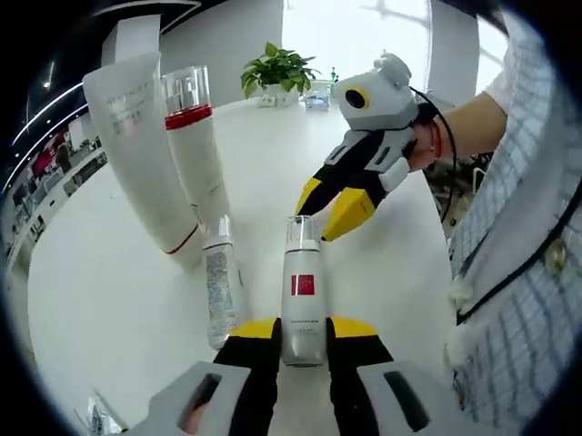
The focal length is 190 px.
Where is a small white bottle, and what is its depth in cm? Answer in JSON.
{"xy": [302, 300], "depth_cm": 11.5}
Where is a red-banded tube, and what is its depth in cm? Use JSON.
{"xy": [195, 154], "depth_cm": 14.6}
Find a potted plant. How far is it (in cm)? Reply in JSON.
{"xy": [277, 73], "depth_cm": 68.8}
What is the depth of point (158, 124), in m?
0.09
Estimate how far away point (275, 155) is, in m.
0.34
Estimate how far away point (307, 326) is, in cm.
10.2
